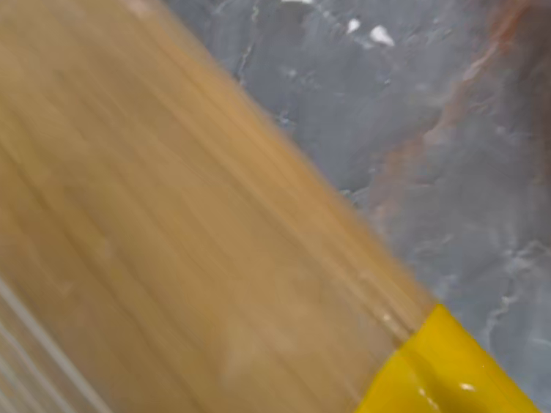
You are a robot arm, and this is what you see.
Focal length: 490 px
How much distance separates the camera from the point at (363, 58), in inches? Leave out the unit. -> 4.9
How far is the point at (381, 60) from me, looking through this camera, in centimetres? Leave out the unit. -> 12.5
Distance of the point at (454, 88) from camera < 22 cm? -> Yep
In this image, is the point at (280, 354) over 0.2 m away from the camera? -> Nope
